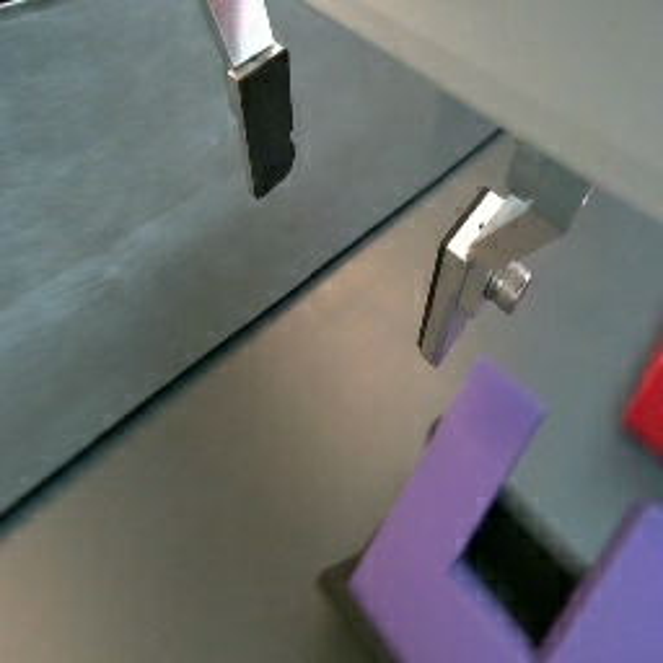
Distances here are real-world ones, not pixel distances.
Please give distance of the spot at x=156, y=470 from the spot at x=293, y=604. 4.1 inches.
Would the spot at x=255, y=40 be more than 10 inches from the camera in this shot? No.
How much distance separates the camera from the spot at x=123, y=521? 9.1 inches.
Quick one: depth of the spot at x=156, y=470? 9.8 inches.
